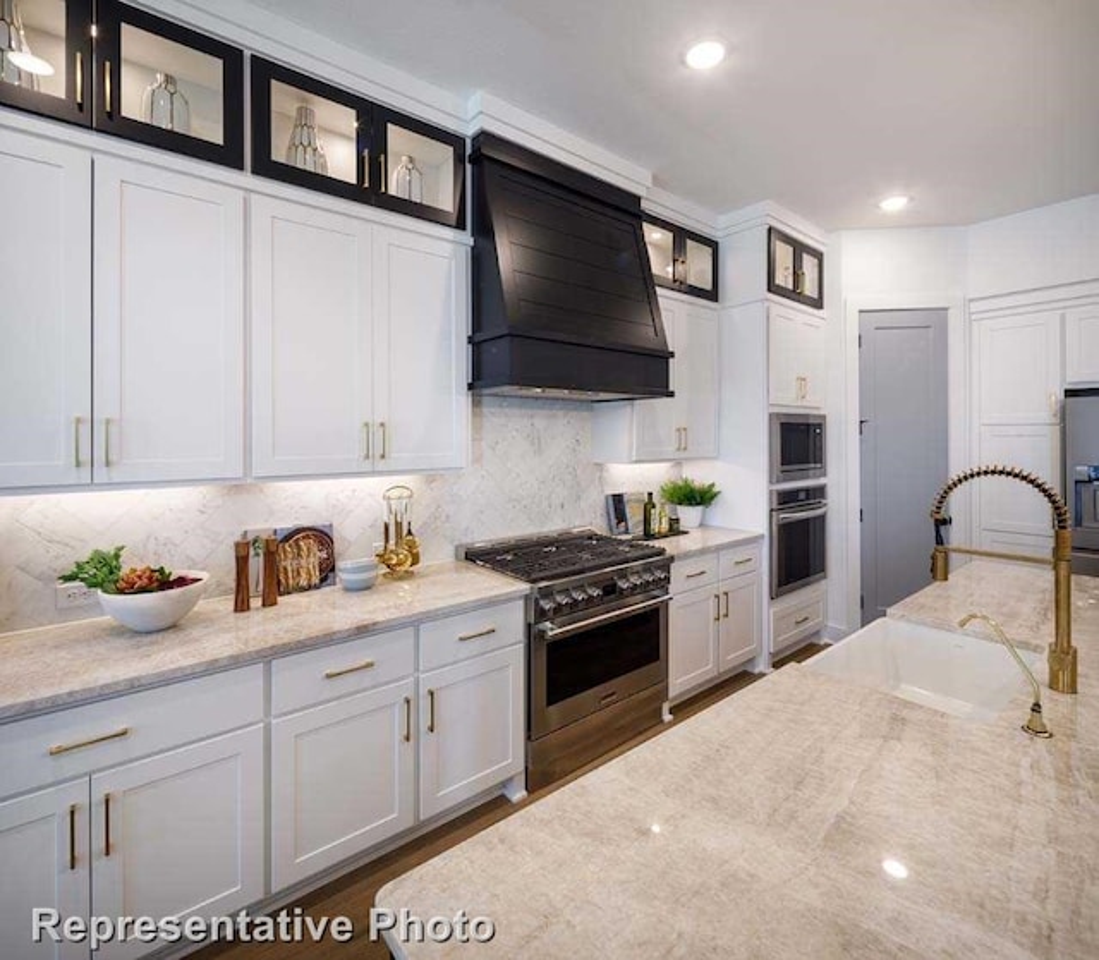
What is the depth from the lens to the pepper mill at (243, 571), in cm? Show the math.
Opposite edges: (242, 538), (241, 612)
Physical size across the view ≈ 26.4 cm
Apparent size = √((242 − 241)² + (612 − 538)²) = 74 px
Focal length ≈ 570 px
Depth = focal length × physical size / apparent size = 570 × 26.4 / 74 = 203.4 cm
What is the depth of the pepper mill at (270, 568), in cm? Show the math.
Opposite edges: (272, 537), (269, 606)
Physical size across the view ≈ 25.5 cm
Apparent size = √((272 − 269)² + (606 − 537)²) = 69 px
Depth = focal length × physical size / apparent size = 570 × 25.5 / 69 = 210.7 cm
